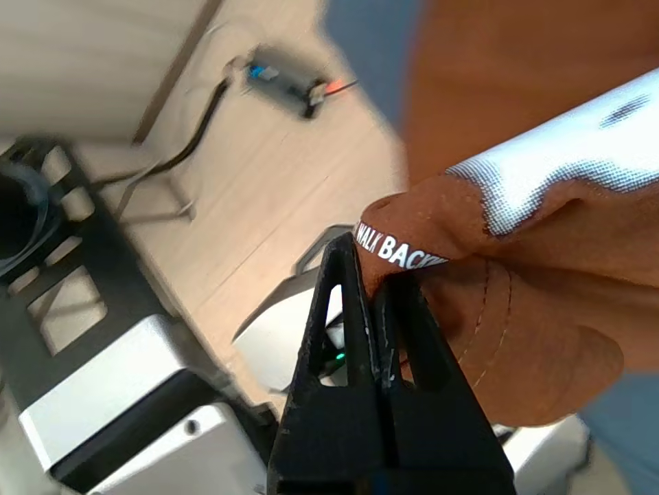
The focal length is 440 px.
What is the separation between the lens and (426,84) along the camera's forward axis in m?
0.27

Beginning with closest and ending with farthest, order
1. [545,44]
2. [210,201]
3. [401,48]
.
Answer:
[545,44] < [401,48] < [210,201]

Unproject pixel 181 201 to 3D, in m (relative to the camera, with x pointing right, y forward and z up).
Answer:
(-0.498, 1.486, 0.153)

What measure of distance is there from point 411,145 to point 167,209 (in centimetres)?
139.1

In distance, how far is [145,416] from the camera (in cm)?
34.5

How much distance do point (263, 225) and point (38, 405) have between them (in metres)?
0.94

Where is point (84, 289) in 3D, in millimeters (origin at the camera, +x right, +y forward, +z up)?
(-215, 385, -37)

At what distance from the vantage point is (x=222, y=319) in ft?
4.78

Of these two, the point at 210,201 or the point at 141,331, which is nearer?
the point at 141,331

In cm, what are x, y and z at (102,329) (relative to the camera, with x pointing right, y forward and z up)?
(-19.0, 36.8, -6.9)

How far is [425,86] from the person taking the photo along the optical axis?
27.3cm

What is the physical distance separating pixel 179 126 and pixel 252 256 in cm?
49.4

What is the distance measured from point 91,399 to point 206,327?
1.18 metres

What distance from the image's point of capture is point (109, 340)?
0.36m

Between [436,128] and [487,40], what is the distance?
0.06 meters

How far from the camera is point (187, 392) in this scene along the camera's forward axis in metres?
0.35

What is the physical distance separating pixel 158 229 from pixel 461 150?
150.8 centimetres

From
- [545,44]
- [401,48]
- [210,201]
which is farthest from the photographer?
[210,201]

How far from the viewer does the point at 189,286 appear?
5.081 ft

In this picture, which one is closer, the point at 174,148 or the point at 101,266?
the point at 101,266

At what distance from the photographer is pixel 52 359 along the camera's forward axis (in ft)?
1.24

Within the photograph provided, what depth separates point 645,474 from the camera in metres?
0.23

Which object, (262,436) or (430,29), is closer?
(430,29)
